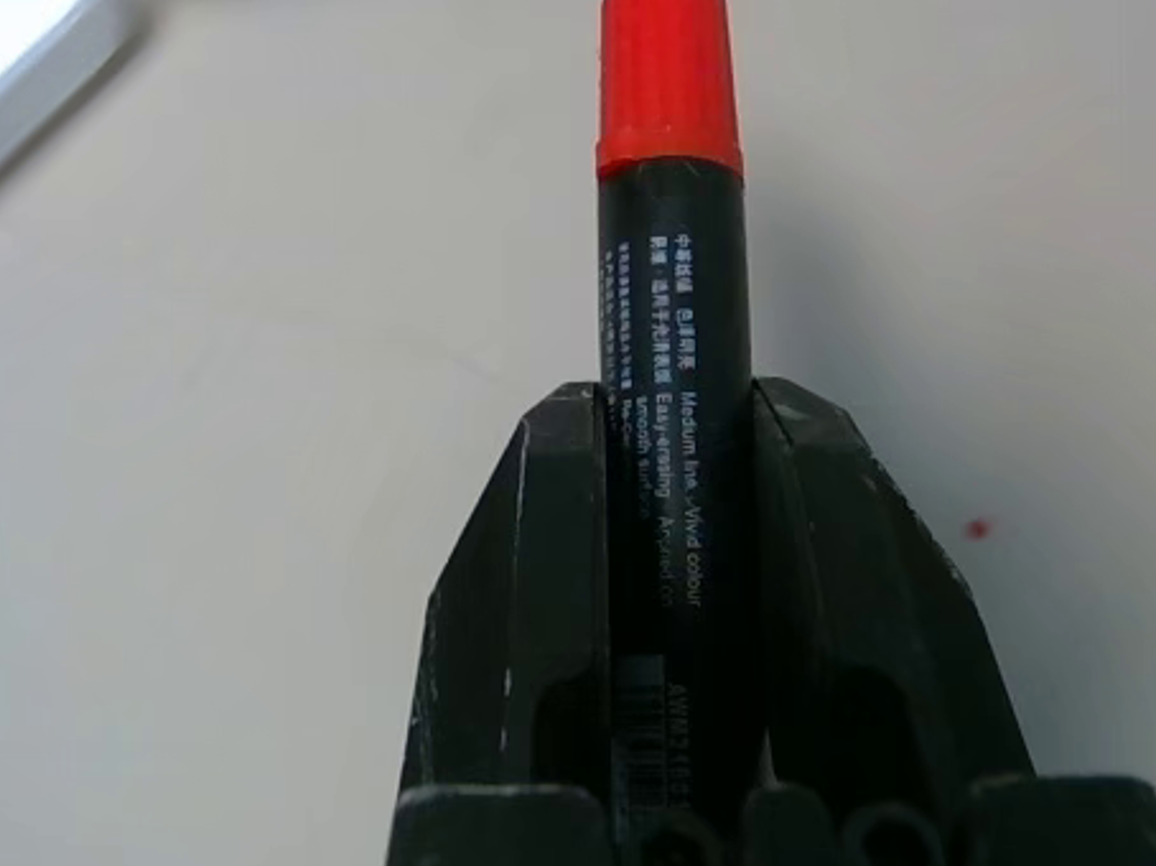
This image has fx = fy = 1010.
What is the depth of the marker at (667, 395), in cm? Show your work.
Actual size ≈ 1.6 cm
Edges: (607, 397), (750, 393)
Size in pixels = √((750 - 607)² + (397 - 393)²) = 143 px
Depth = focal length × actual size / size in pixels = 1010 × 1.6 / 143 = 11.3 cm
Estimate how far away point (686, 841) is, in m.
0.064
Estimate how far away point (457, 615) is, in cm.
8.3
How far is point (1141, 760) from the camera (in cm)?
19.4
